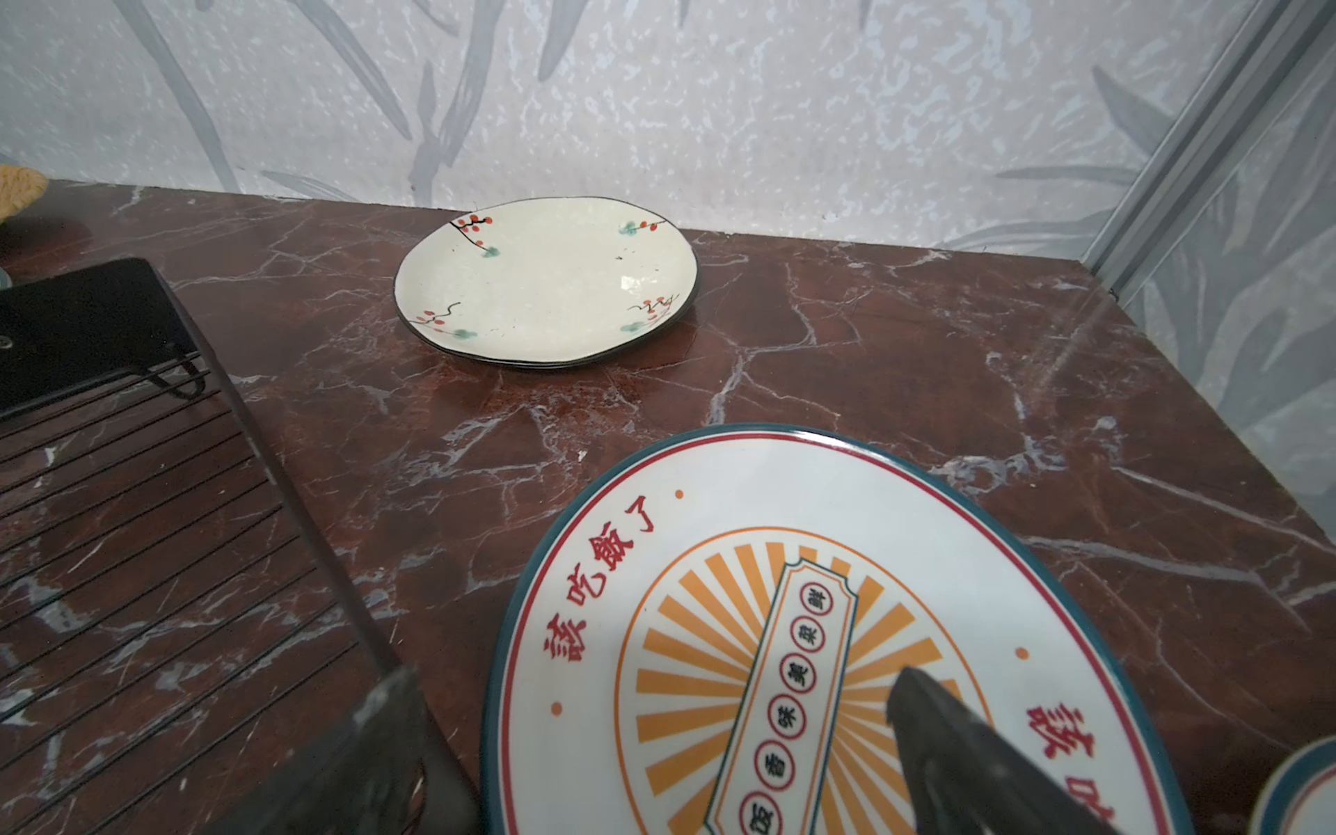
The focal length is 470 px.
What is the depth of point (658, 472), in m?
0.210
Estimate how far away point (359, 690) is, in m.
0.167
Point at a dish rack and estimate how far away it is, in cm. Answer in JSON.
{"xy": [192, 641], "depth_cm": 17.6}
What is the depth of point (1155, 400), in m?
0.269
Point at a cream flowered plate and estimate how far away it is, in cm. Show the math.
Position in the image: (540, 282)
Endpoints: (395, 282), (696, 282)
Apparent span = 696 − 395 = 301 px
Physical span ≈ 19.2 cm
Depth = focal length × physical span ÷ apparent span = 470 × 19.2 ÷ 301 = 30.0 cm
